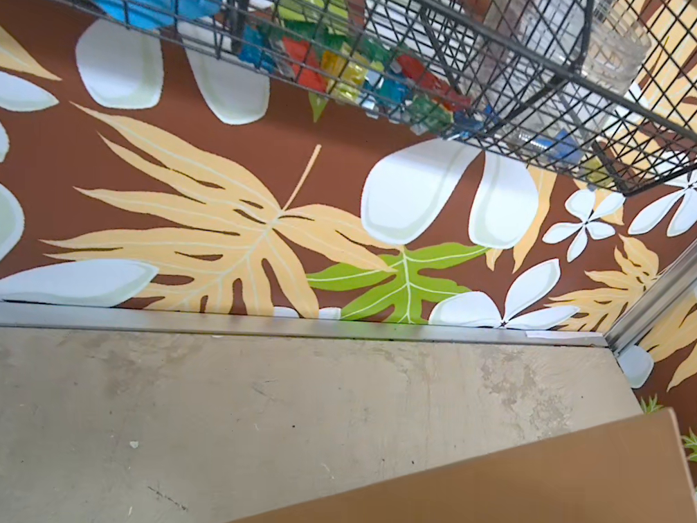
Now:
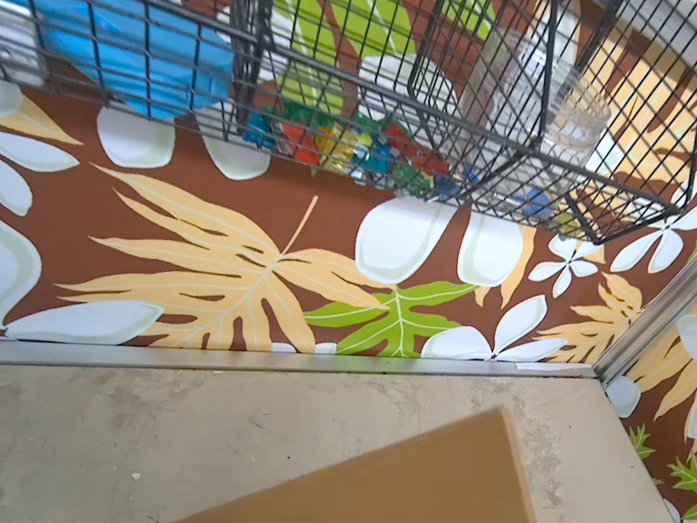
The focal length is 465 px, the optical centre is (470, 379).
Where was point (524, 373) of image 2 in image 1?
[534, 341]
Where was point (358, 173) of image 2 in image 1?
[370, 104]
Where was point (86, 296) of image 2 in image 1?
[75, 254]
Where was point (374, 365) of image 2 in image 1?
[380, 331]
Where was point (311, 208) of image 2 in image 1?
[314, 158]
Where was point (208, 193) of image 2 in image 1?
[202, 140]
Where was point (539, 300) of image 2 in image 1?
[552, 264]
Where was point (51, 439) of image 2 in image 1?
[42, 405]
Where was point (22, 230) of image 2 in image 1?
[0, 178]
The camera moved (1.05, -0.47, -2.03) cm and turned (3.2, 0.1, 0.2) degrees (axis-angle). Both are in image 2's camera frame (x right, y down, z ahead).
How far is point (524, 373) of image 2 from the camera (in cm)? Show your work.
In image 1: (534, 341)
Lens distortion: small
Without the rotation = (534, 341) rotated by (-3.2, -0.1, -0.2) degrees = (533, 367)
Disparity in x = 533 - 524 = 9 px, too small to triangulate
Depth by eye ≈ 63.8 cm
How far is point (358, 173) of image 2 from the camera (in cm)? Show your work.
In image 1: (370, 104)
Lens distortion: small, but non-square pixels can throw off triangulation
Depth by eye ≈ 22.3 cm
